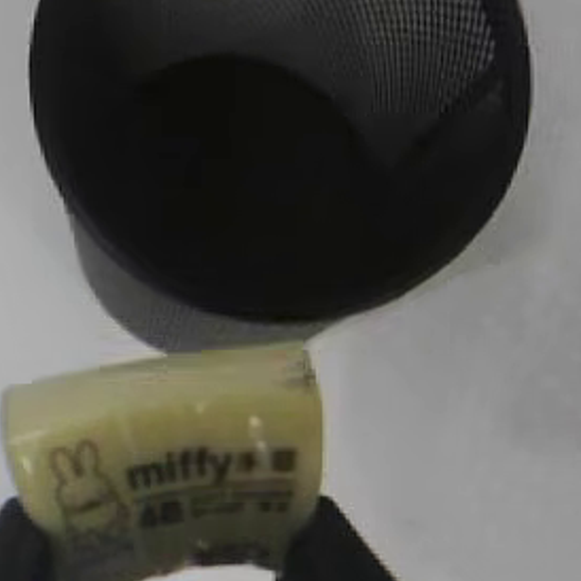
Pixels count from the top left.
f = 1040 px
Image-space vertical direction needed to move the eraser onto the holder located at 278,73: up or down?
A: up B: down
A: up
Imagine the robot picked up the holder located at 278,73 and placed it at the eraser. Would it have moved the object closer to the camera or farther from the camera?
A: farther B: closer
B: closer
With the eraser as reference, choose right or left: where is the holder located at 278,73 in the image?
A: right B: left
A: right
